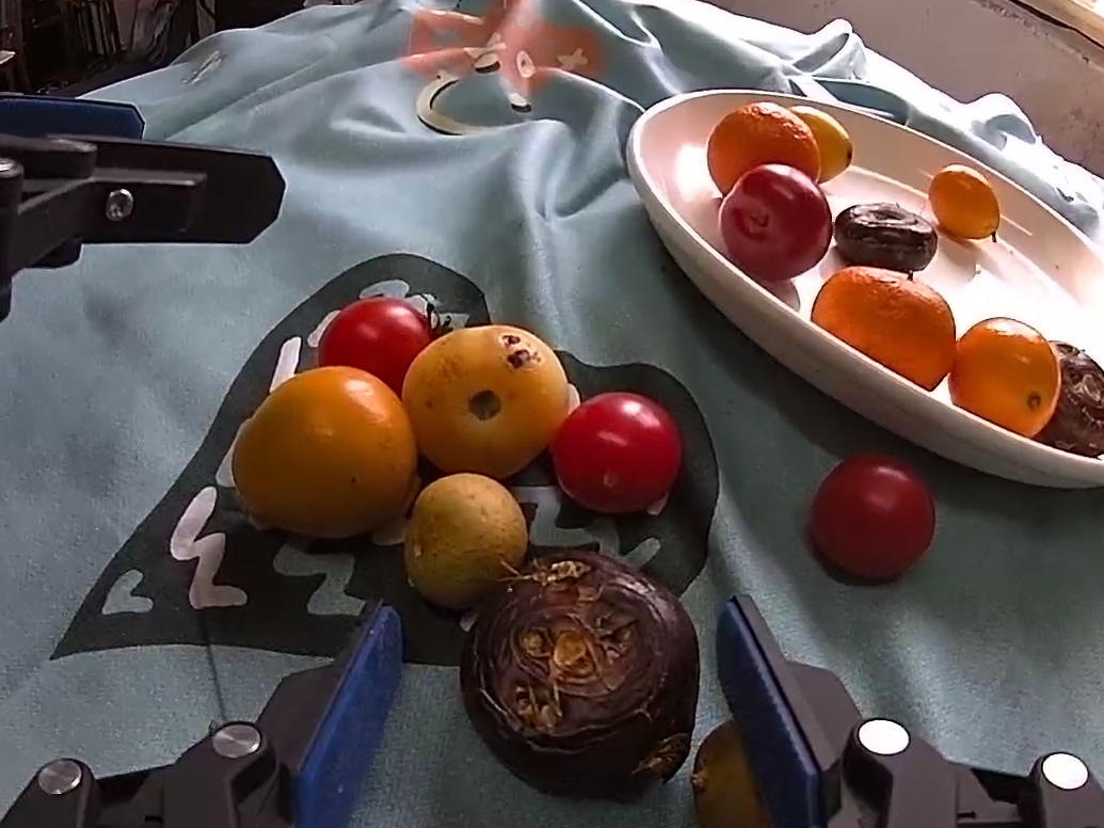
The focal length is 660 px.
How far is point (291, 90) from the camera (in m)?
0.30
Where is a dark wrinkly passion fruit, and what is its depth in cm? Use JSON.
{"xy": [580, 670], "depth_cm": 10.7}
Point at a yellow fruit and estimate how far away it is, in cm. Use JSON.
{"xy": [325, 458], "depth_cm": 12.7}
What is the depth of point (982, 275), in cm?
25.1
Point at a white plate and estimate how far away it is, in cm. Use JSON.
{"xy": [1042, 275], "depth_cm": 26.0}
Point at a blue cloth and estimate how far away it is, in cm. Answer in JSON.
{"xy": [47, 574], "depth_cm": 12.5}
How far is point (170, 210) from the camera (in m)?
0.09
